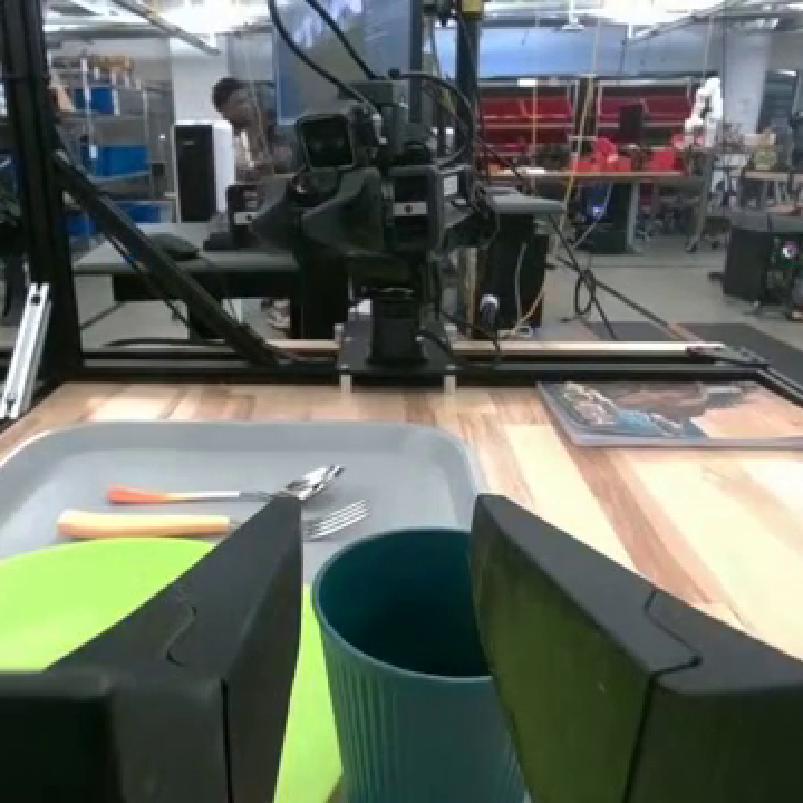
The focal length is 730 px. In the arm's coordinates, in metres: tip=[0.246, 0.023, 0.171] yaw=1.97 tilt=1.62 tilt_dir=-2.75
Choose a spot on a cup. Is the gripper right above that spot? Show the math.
Cup: pixel (427, 746)
Where the gripper would land: below the image
Offset right in the image ≈ 0.019 m
Offset up in the image ≈ 0.069 m
Image right, in the arm's axes = (cos(yaw), sin(yaw)) = (cos(1.97), sin(1.97)) = (-0.389, 0.921)
Image up, in the arm's axes = (-sin(yaw), cos(yaw)) = (-0.921, -0.389)
Move = offset right * image right + offset up * image up = 0.019 * (-0.389, 0.921) + 0.069 * (-0.921, -0.389) = (-0.071, -0.009) m
Goal = tip + move = (0.246, 0.023) + (-0.071, -0.009) = (0.175, 0.014) m
Length of the move = sqrt((-0.071)^2 + (-0.009)^2) = 0.072 m
Lined up (within 0.02 m)? 0.072 >= 0.02, so no
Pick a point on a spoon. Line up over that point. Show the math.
Spoon: pixel (322, 476)
Where the gripper would land: below the image
Offset right in the image ≈ -0.008 m
Offset up in the image ≈ 0.388 m
Image right, in the arm's axes = (cos(yaw), sin(yaw)) = (cos(1.97), sin(1.97)) = (-0.389, 0.921)
Image up, in the arm's axes = (-sin(yaw), cos(yaw)) = (-0.921, -0.389)
Move = offset right * image right + offset up * image up = -0.008 * (-0.389, 0.921) + 0.388 * (-0.921, -0.389) = (-0.354, -0.158) m
Goal = tip + move = (0.246, 0.023) + (-0.354, -0.158) = (-0.108, -0.135) m
Length of the move = sqrt((-0.354)^2 + (-0.158)^2) = 0.388 m
Lined up already (within 0.02 m)? 0.388 >= 0.02, so no
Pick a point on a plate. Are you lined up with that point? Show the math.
Plate: pixel (30, 605)
Where the gripper would land: below the image
Offset right in the image ≈ -0.165 m
Offset up in the image ≈ 0.234 m
Image right, in the arm's axes = (cos(yaw), sin(yaw)) = (cos(1.97), sin(1.97)) = (-0.389, 0.921)
Image up, in the arm's axes = (-sin(yaw), cos(yaw)) = (-0.921, -0.389)
Move = offset right * image right + offset up * image up = -0.165 * (-0.389, 0.921) + 0.234 * (-0.921, -0.389) = (-0.151, -0.243) m
Goal = tip + move = (0.246, 0.023) + (-0.151, -0.243) = (0.095, -0.220) m
Length of the move = sqrt((-0.151)^2 + (-0.243)^2) = 0.286 m
Lined up (within 0.02 m)? 0.286 >= 0.02, so no
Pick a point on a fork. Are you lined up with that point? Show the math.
Fork: pixel (79, 523)
Where the gripper would land: below the image
Offset right in the image ≈ -0.163 m
Offset up in the image ≈ 0.314 m
Image right, in the arm's axes = (cos(yaw), sin(yaw)) = (cos(1.97), sin(1.97)) = (-0.389, 0.921)
Image up, in the arm's axes = (-sin(yaw), cos(yaw)) = (-0.921, -0.389)
Move = offset right * image right + offset up * image up = -0.163 * (-0.389, 0.921) + 0.314 * (-0.921, -0.389) = (-0.226, -0.272) m
Goal = tip + move = (0.246, 0.023) + (-0.226, -0.272) = (0.020, -0.249) m
Length of the move = sqrt((-0.226)^2 + (-0.272)^2) = 0.354 m
Lined up (within 0.02 m)? 0.354 >= 0.02, so no
